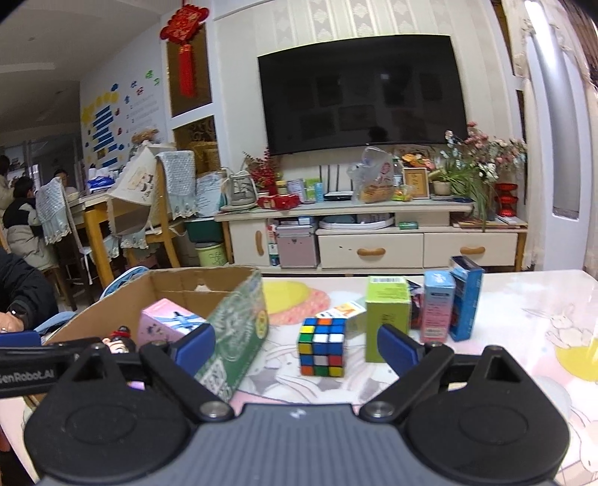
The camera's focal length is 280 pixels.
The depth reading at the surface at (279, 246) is 4.7 feet.
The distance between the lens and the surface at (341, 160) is 4.9 feet.
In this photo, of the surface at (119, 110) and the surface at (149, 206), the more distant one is the surface at (119, 110).
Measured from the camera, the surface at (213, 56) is 4.7 feet away.
